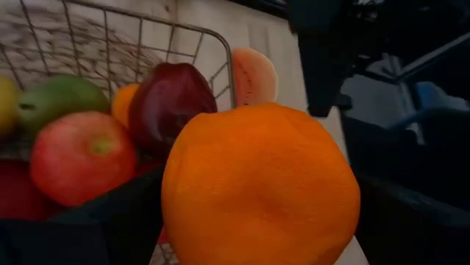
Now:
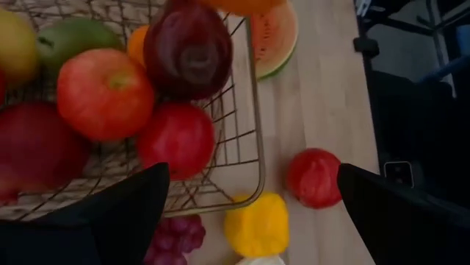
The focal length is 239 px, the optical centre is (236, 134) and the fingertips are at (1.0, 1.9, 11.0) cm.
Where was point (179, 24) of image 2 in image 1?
[166, 92]
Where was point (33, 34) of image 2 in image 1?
[14, 95]
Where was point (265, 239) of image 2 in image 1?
out of view
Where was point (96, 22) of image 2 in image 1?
[82, 78]
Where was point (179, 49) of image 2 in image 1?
[165, 115]
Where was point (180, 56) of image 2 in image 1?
[165, 121]
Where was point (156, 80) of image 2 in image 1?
[138, 142]
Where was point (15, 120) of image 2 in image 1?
out of view
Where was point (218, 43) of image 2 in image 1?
[203, 107]
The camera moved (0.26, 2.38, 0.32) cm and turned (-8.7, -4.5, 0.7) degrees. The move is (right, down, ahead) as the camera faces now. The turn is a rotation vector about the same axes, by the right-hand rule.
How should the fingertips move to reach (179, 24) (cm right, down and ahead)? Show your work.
Match in image 1: (166, 92)
Lens distortion: small
Corrected for the turn = (166, 92) rotated by (8.7, 4.5, -0.7) degrees = (183, 55)
Parallax in y = 55 - 24 = 31 px
Pixels from centre = 55 - 134 = -79 px
Depth = (focal length · move down - pixels from centre · move ahead) / parallax = (239 · 2.38 - (-79) · 0.32) / 31 = (568.82 - (-25.28)) / 31 = 594.1 / 31 = 19.2 cm
Right of the camera = (x - centre x) · depth / focal length = (179 - 236) · 19.2 / 239 = -4.6 cm
Down from the camera = (y - centre y) · depth / focal length = (24 - 134) · 19.2 / 239 = -8.8 cm
Offset = (right, down, depth) - fingertips = (-4.6, -8.8, 19.2) - (1.0, 1.9, 11.0) = (-5.6, -10.7, 8.2) cm
Would closing now pinch that exact spot? no
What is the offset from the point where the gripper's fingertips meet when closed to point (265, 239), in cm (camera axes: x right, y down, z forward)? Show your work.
Match in image 1: out of view, so can't triangulate
Estimated depth ≈ 25.1 cm
Right of the camera = (x - centre x) · depth / focal length = (265 - 236) · 25.1 / 239 = 3.0 cm
Down from the camera = (y - centre y) · depth / focal length = (239 - 134) · 25.1 / 239 = 11.0 cm
Offset = (right, down, depth) - fingertips = (3.0, 11.0, 25.1) - (1.0, 1.9, 11.0) = (2.0, 9.1, 14.1) cm
Would closing now pinch that exact spot? no
